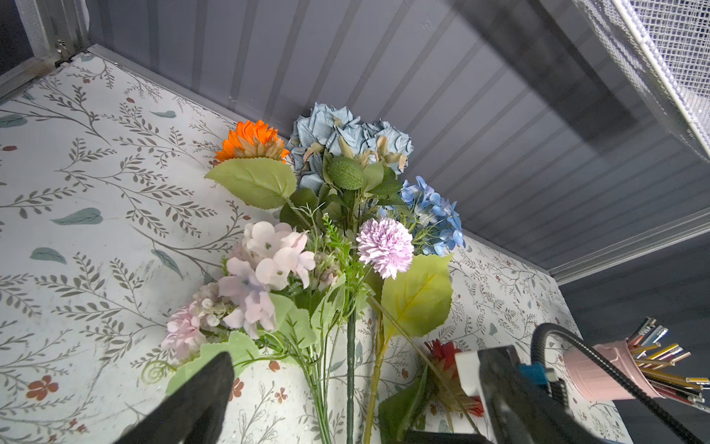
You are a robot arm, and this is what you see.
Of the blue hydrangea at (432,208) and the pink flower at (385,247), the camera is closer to the pink flower.
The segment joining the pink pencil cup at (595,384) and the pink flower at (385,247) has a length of 58.7 cm.
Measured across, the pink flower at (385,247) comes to 6.4 cm.
